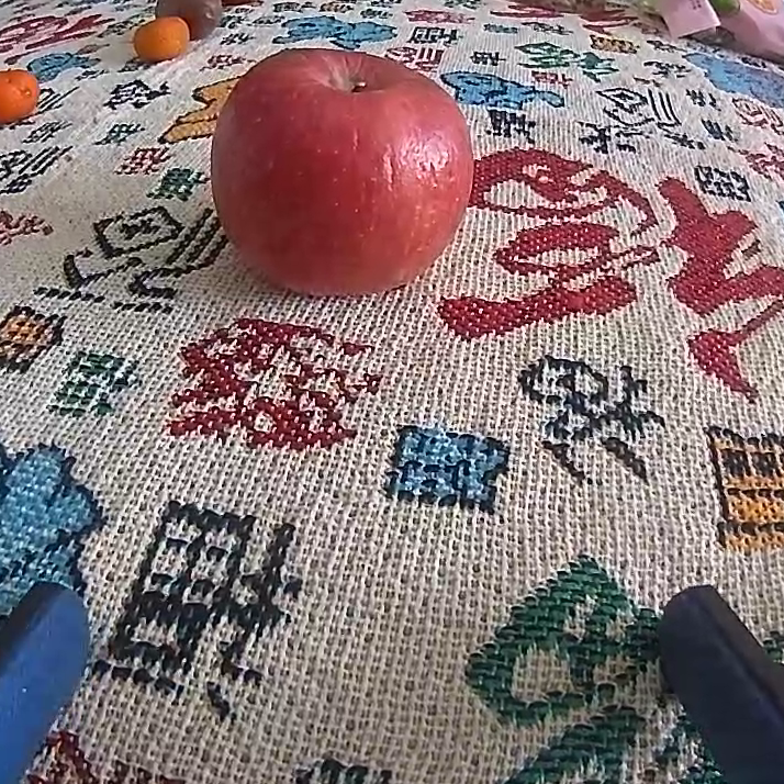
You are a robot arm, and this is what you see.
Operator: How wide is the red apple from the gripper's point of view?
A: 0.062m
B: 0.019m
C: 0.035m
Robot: A
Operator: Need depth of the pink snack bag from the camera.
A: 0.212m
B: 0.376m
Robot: B
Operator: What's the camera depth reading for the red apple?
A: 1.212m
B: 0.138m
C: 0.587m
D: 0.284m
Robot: B
